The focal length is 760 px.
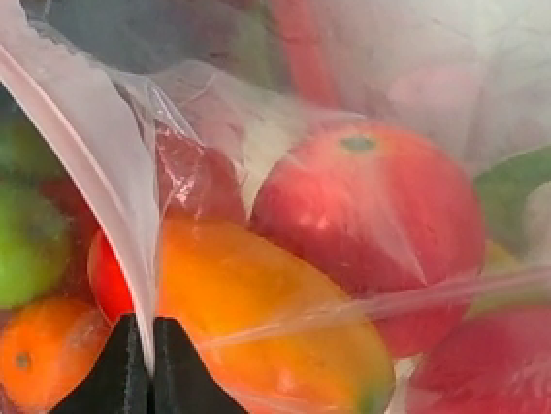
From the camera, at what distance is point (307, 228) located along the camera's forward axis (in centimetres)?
24.9

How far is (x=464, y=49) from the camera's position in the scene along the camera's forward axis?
38.9 cm

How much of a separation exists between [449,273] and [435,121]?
0.129 meters

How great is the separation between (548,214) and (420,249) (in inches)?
4.38

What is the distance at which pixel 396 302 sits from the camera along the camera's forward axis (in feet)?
0.829

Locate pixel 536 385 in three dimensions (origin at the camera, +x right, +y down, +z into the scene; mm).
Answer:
(79, 55, 246)

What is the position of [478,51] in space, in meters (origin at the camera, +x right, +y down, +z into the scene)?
(0.096, -0.074, 0.386)

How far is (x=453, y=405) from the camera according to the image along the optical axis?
0.246 m

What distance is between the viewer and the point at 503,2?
1.267ft

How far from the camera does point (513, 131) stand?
0.373 meters

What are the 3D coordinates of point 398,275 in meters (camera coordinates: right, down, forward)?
(0.039, 0.022, 0.255)

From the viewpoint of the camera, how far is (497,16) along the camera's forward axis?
1.267 ft

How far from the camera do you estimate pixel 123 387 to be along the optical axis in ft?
0.337

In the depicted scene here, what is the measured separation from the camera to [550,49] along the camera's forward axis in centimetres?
37.4
